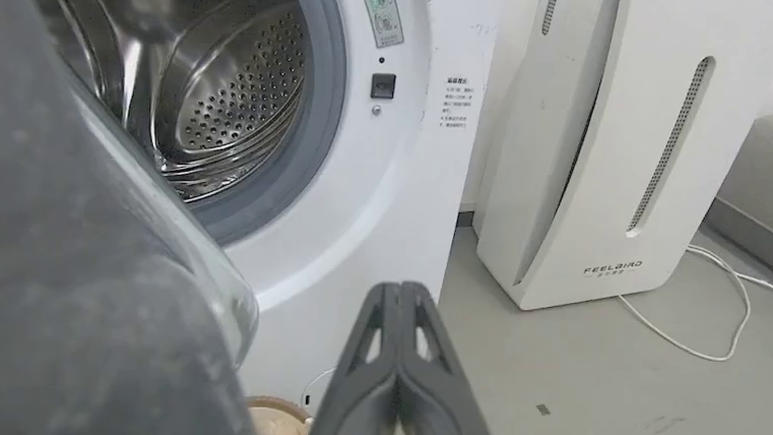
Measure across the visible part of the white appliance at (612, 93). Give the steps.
Actual size ≈ 40.6 cm
Endpoints: (521, 65), (744, 134)
Size in pixels = sqrt((744 - 521)^2 + (134 - 65)^2) = 233 px
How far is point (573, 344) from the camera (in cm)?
92.9
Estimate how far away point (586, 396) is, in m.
0.822
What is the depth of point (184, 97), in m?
0.741
